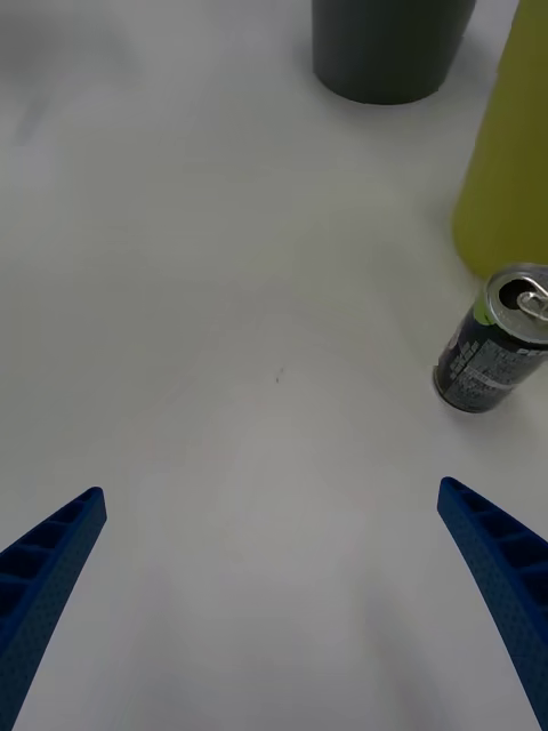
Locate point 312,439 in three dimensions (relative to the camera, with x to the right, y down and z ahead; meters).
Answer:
(0.029, 0.047, 0.303)

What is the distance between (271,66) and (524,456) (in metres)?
0.494

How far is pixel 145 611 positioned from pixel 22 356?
0.193 m

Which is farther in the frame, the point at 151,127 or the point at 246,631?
the point at 151,127

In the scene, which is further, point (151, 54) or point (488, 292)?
point (151, 54)

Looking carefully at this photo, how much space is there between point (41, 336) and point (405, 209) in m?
0.324

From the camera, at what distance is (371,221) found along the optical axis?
400 mm

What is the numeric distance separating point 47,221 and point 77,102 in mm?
180

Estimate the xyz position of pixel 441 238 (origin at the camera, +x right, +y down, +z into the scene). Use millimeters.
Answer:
(150, -114, 390)

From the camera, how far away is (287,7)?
1.880 ft

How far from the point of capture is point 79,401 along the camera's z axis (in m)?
0.304

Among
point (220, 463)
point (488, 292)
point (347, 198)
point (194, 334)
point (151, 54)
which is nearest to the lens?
point (488, 292)

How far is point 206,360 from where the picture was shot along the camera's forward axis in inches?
12.91

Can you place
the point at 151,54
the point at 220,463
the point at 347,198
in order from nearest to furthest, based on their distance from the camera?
1. the point at 220,463
2. the point at 347,198
3. the point at 151,54

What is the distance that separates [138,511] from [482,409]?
237 mm

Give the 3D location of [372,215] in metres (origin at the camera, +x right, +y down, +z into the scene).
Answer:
(0.093, -0.138, 0.403)

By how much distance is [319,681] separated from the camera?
0.236 meters

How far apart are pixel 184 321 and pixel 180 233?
0.093 meters

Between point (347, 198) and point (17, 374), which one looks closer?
point (17, 374)

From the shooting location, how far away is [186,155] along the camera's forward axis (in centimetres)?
43.8

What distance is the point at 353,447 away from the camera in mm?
302

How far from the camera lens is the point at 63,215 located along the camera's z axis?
389mm

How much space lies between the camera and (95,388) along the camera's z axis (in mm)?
310
